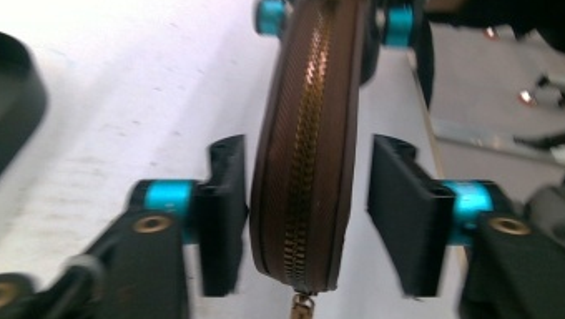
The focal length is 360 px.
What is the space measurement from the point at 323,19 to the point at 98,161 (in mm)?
192

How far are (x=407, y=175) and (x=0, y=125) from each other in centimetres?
23.9

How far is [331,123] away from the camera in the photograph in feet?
0.287

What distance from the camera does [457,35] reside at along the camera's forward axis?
1.957m

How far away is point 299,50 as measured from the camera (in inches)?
3.89

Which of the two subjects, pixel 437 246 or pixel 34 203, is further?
pixel 34 203

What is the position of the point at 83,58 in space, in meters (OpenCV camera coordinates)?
(-0.173, -0.088, 0.310)

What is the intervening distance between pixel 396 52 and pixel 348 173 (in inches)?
13.04

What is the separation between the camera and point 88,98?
0.907ft

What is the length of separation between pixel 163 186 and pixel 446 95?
1.666 metres

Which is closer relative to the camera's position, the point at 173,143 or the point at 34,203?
the point at 34,203

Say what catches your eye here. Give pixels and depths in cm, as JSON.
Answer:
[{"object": "pouch", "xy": [308, 143], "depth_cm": 8.7}]

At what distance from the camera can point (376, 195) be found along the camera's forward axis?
4.38 inches

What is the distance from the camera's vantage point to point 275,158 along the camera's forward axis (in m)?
0.090

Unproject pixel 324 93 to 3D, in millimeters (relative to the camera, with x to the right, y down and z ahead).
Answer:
(11, -16, 90)

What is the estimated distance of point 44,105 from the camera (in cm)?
25.6

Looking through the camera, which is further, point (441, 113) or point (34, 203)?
point (441, 113)

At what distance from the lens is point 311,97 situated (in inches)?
3.53
